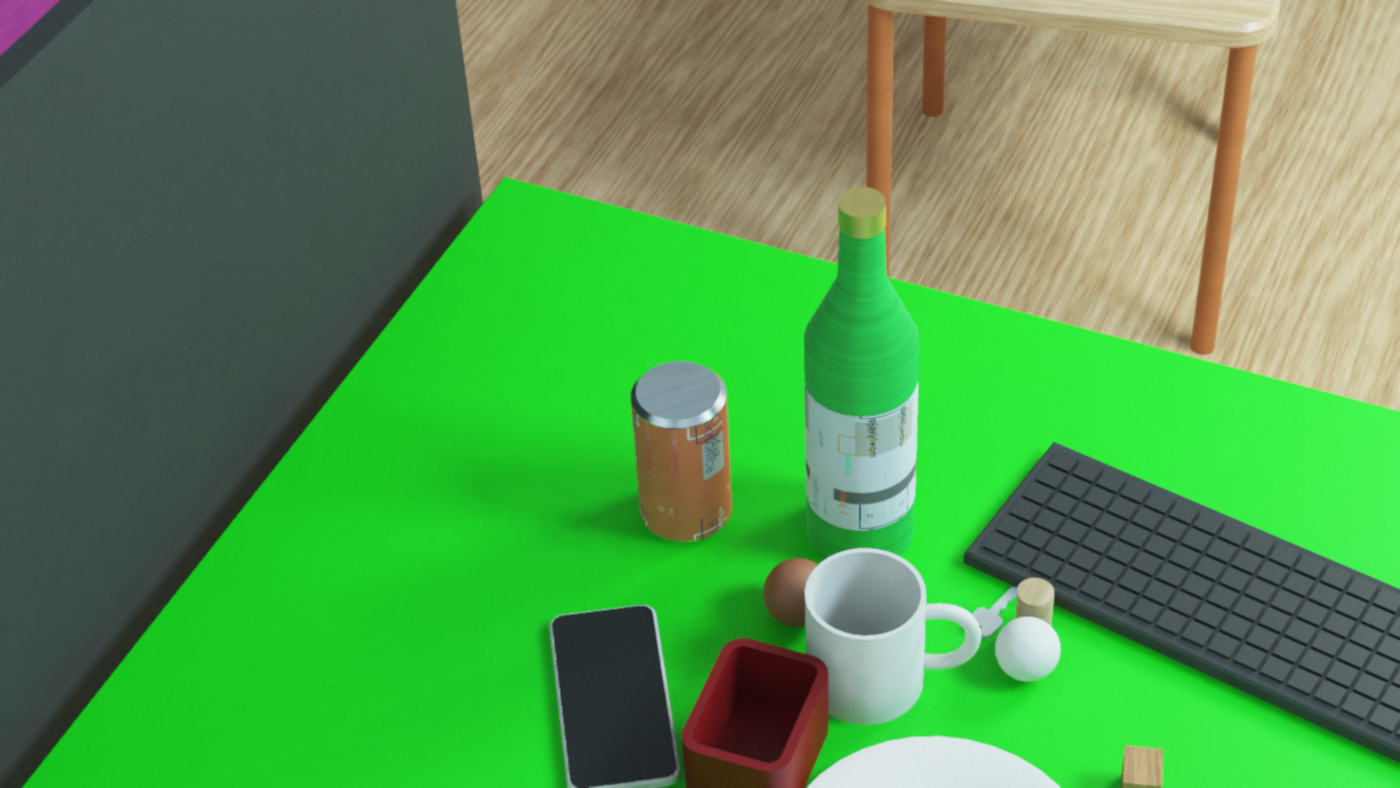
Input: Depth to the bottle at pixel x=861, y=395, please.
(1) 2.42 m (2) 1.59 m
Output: 2
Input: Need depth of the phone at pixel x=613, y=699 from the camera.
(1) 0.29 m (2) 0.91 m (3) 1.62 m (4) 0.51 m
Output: 3
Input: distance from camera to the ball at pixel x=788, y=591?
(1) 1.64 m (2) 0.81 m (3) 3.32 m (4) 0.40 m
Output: 1
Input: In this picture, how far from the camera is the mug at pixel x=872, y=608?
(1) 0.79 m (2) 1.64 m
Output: 2
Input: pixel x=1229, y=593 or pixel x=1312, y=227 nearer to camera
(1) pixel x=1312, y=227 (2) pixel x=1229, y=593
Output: 2
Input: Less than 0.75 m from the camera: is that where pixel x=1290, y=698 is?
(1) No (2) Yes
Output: 1
